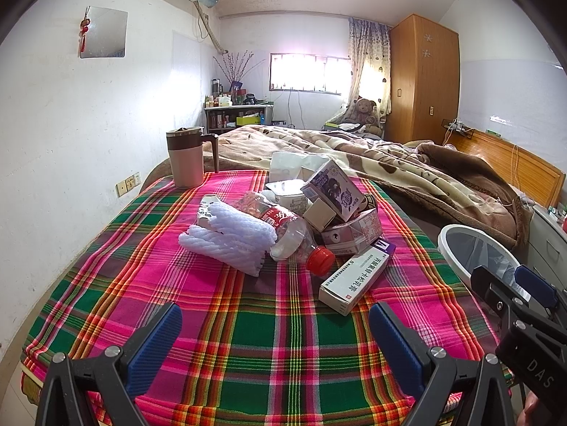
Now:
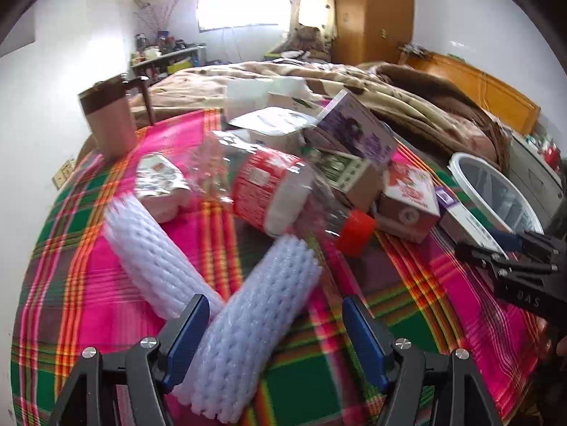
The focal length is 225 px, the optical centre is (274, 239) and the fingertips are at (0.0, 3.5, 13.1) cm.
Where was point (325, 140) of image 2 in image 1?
[315, 192]
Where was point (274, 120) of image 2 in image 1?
[290, 187]
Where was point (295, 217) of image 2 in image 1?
[292, 252]
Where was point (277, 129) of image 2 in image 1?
[288, 193]
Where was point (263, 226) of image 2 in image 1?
[270, 252]
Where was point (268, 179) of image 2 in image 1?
[274, 224]
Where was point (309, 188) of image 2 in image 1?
[303, 235]
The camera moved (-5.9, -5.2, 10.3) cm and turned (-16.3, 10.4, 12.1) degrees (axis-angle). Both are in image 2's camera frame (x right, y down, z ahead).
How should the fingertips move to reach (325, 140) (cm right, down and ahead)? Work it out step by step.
Match in image 1: (315, 192)
Lens distortion: small
With the camera's turn undone = (315, 192) rotated by (16.3, -10.4, -12.1) degrees = (257, 116)
Disparity in x = 257 - 325 = -68 px
Pixels from centre = 257 - 274 = -17 px
Depth = (focal length × move right - pixels from centre × move ahead) / disparity = (225 × (-5.9) - (-17) × 10.3) / (-68) = (-1327.5 - (-175.1)) / (-68) = -1152.4 / (-68) = 16.9 cm
Right of the camera ≈ 4.2 cm
Down from the camera ≈ -8.1 cm
Offset = (right, down, depth) - fingertips = (4.2, -8.1, 16.9) - (0.0, 3.5, 13.1) = (4.2, -11.6, 3.8) cm
Between the fingers? no
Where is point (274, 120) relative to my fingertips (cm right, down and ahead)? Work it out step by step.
Match in image 1: (290, 187)
Lens distortion: significant, but it mostly cancels in the depth
With the camera's turn undone = (290, 187) rotated by (16.3, -10.4, -12.1) degrees = (228, 114)
Disparity in x = 228 - 274 = -46 px
Pixels from centre = 228 - 274 = -46 px
Depth = (focal length × move right - pixels from centre × move ahead) / disparity = (225 × (-5.9) - (-46) × 10.3) / (-46) = (-1327.5 - (-473.8)) / (-46) = -853.7 / (-46) = 18.6 cm
Right of the camera ≈ 0.0 cm
Down from the camera ≈ -10.9 cm
Offset = (right, down, depth) - fingertips = (0.0, -10.9, 18.6) - (0.0, 3.5, 13.1) = (0.0, -14.4, 5.5) cm
Between the fingers? no
